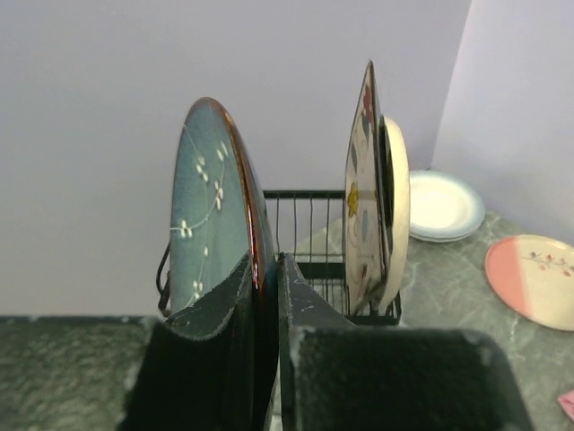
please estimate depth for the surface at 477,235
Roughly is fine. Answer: 74 cm.
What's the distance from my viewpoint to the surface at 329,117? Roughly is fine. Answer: 63 cm.
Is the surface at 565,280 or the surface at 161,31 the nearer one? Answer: The surface at 161,31.
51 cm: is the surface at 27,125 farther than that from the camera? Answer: No.
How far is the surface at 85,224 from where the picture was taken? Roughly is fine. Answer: 48 cm.
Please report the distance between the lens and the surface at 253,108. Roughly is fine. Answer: 53 cm.
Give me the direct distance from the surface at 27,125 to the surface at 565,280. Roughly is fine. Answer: 87 cm.
